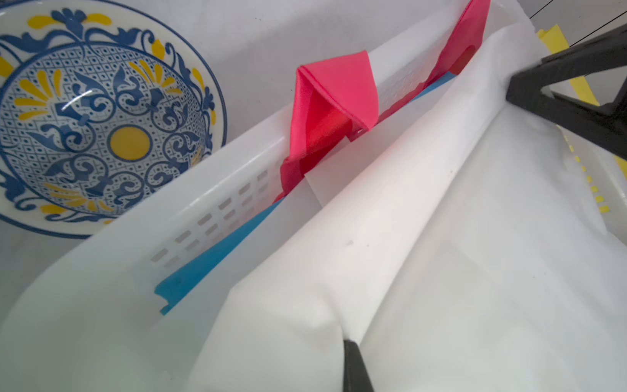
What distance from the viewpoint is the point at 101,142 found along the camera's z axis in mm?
177

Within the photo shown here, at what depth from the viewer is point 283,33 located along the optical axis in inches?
9.56

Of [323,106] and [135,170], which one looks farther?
[135,170]

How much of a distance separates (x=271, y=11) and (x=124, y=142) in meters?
0.164

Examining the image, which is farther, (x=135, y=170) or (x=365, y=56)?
(x=135, y=170)

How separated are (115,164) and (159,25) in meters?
0.088

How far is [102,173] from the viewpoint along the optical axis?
0.574ft

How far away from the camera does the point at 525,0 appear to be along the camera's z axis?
1.413 feet

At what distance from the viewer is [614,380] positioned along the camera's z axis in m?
0.118

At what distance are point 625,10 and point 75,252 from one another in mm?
665

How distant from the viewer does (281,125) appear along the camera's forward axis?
120mm

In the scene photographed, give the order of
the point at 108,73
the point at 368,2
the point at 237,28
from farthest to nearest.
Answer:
1. the point at 368,2
2. the point at 237,28
3. the point at 108,73

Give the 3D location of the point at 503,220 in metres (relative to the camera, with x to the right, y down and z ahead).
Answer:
(0.098, 0.012, 0.127)

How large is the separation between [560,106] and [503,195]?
5.2cm

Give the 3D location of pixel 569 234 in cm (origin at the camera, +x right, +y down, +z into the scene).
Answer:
(14.8, 2.1, 14.0)

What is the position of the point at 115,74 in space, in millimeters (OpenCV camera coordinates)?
(-128, -74, 178)

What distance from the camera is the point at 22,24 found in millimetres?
145

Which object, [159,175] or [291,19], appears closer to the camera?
[159,175]

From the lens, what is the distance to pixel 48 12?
147 millimetres

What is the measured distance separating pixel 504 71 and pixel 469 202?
0.082 metres

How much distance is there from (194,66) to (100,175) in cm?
8.9

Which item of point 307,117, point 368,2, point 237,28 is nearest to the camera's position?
point 307,117

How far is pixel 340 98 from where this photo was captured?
10.2cm
